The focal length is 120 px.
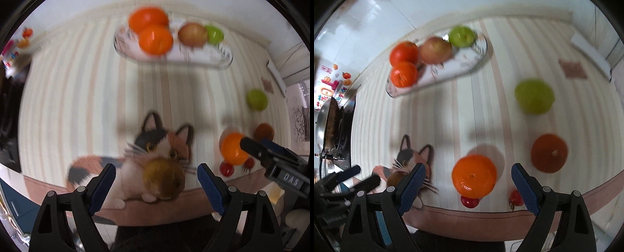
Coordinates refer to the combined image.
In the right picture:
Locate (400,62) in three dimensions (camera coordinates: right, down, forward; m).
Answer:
(-0.146, -0.150, 0.199)

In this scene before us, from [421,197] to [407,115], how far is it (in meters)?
0.180

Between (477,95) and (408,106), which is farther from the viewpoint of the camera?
(408,106)

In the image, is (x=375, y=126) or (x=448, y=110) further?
(x=375, y=126)

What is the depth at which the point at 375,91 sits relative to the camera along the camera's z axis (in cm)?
32.1

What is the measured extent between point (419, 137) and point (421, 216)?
0.180 meters

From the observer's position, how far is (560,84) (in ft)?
0.526

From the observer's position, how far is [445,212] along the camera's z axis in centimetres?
18.9

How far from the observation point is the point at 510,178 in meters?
0.168

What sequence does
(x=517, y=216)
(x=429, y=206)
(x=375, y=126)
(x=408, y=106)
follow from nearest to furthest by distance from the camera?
(x=517, y=216) < (x=429, y=206) < (x=408, y=106) < (x=375, y=126)

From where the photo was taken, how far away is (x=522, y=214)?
5.93 inches

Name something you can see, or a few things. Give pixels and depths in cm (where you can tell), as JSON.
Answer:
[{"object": "small brown card", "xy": [573, 69]}, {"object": "loose green apple", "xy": [533, 98], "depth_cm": 13.6}, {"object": "reddish apple", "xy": [435, 49], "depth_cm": 18.1}, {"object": "dark orange fruit", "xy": [549, 153], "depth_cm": 11.8}, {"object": "patterned plate", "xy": [469, 60], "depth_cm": 20.9}, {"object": "loose orange", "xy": [474, 176], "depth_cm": 14.3}]

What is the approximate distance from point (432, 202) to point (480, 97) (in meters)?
0.216

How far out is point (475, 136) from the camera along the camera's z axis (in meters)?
0.194

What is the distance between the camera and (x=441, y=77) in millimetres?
221

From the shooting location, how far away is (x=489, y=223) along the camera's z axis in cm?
16.3

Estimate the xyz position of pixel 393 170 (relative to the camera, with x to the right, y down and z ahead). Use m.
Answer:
(-0.181, 0.092, 0.240)

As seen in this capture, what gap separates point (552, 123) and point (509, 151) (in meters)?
0.086
